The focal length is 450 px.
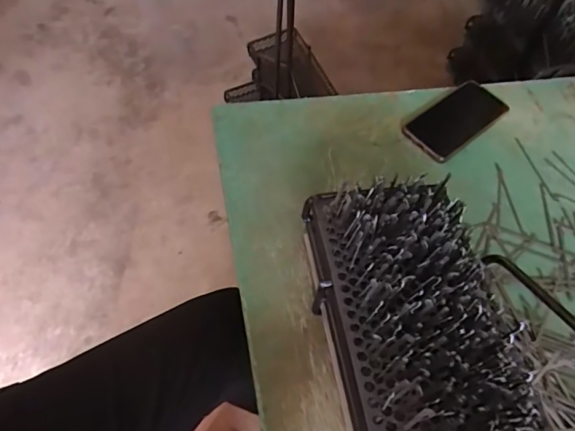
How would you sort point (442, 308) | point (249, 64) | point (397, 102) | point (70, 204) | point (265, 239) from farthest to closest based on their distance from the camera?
1. point (249, 64)
2. point (70, 204)
3. point (397, 102)
4. point (265, 239)
5. point (442, 308)

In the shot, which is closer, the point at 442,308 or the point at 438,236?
the point at 442,308

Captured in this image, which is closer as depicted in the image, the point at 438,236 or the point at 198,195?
the point at 438,236

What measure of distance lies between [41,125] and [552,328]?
4.629 ft

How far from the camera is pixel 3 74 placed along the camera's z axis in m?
1.45

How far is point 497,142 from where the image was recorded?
0.63m

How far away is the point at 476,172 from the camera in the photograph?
59.9 cm

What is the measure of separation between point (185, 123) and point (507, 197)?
3.352 feet

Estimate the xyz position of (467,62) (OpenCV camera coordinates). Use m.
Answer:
(0.621, -0.528, 1.540)

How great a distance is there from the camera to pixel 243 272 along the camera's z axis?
0.47 metres

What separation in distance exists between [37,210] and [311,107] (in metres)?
0.95

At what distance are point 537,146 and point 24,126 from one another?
137.2 centimetres

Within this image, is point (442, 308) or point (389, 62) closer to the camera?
point (442, 308)

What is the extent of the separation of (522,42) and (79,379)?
143.9cm

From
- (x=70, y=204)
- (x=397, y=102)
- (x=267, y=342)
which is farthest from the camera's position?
(x=70, y=204)

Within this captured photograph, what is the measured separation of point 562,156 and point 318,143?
1.150 ft

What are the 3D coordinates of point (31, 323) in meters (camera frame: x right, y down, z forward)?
(-0.606, 0.256, 1.056)

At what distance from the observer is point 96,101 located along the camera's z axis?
1477mm

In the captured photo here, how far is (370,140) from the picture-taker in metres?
0.60

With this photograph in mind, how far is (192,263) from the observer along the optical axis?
1.16m

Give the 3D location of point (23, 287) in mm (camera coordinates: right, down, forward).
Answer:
(-652, 177, 1106)

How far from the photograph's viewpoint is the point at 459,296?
13.90 inches

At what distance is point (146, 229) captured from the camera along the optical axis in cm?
120.4
